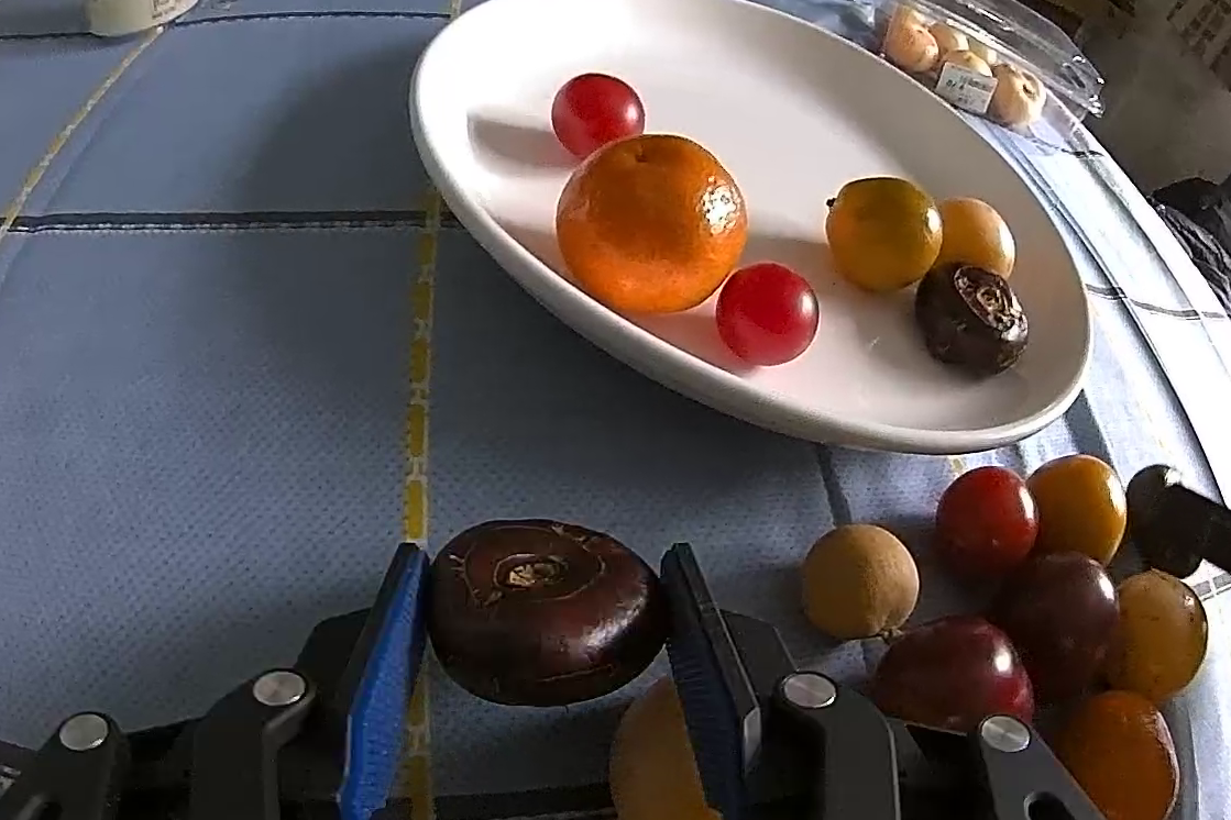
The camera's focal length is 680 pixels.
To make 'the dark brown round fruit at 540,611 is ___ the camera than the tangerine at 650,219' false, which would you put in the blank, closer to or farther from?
Farther from
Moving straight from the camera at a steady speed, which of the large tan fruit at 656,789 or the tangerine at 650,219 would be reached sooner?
The large tan fruit
